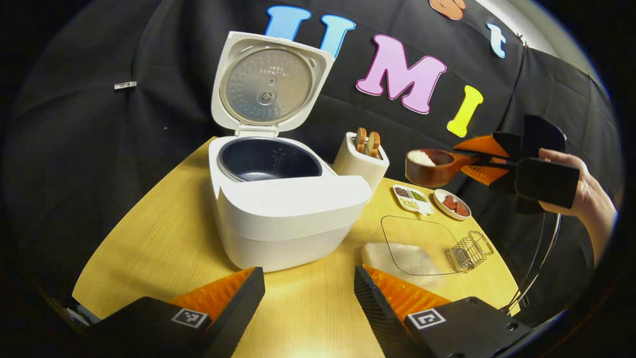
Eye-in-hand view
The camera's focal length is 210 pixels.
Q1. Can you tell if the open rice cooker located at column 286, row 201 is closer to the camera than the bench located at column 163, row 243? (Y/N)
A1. Y

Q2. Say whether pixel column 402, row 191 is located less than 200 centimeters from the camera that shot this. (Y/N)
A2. Y

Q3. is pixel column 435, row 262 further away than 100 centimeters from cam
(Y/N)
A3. N

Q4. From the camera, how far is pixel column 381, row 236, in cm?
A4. 50.4 centimeters

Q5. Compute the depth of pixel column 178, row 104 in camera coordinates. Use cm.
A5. 62.0 centimeters

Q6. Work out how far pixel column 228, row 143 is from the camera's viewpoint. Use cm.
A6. 37.9 centimeters

